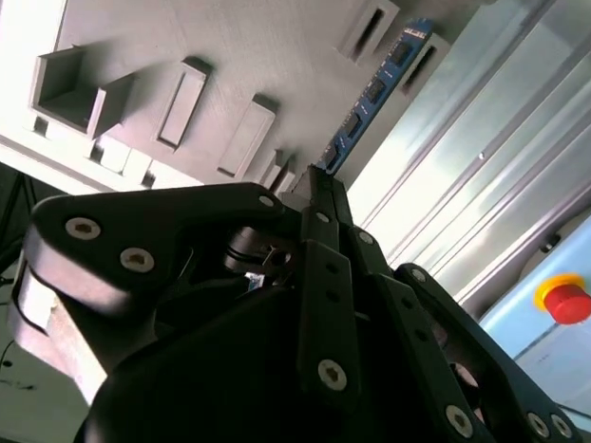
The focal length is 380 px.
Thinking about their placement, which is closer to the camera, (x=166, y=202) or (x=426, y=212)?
(x=166, y=202)

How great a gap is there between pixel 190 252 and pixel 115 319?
32 millimetres

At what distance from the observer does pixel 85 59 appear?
23.1 centimetres

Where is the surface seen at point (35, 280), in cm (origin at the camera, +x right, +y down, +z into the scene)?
(-5.2, 1.2, 7.4)

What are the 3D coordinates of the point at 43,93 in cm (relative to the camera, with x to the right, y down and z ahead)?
(-14.2, -7.2, 20.8)

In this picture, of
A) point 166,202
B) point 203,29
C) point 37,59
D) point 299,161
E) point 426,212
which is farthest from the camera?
point 426,212

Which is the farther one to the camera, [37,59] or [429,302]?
[37,59]

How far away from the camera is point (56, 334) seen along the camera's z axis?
76mm

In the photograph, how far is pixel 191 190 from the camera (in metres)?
0.10

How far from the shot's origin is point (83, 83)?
0.782 ft

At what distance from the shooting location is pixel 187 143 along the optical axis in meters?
0.26

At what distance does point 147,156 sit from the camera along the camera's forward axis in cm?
27.0

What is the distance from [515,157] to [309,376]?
0.27 meters

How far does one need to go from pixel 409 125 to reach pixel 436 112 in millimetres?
19

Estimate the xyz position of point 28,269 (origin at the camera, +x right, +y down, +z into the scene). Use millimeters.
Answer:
(-53, 10, 74)

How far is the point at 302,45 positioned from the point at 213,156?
9.4 cm

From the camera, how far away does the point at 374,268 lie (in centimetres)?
11.4

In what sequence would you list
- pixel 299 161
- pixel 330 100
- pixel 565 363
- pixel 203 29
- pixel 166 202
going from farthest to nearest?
pixel 565 363 > pixel 299 161 > pixel 330 100 > pixel 203 29 > pixel 166 202

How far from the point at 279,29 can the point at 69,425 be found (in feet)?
6.88

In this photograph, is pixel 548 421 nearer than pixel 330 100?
Yes

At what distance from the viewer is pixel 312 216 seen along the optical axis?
120 mm

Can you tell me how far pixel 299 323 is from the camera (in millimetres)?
75

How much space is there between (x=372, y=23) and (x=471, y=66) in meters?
0.08
